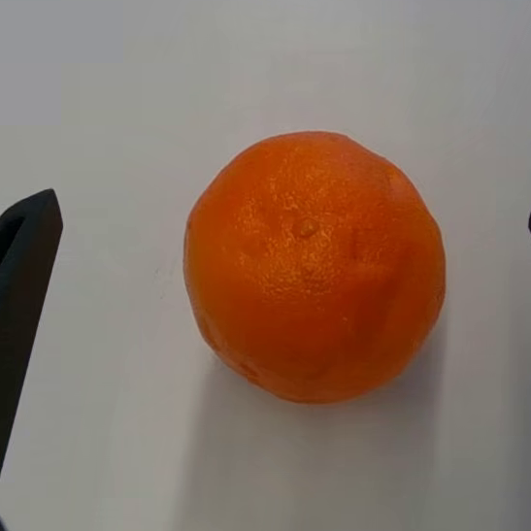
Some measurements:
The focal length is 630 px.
In reality, the orange at (315,265) is 7.0cm wide.
In this image, the depth of the orange at (315,265) is roughly 14.8cm.
